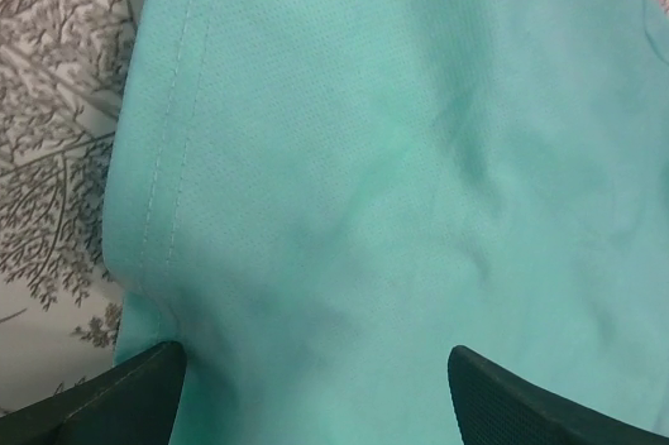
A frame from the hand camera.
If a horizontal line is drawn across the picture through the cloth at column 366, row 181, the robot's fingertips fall below it.
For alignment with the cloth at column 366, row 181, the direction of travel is right.
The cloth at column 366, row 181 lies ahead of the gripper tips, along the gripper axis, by 5.8 cm.
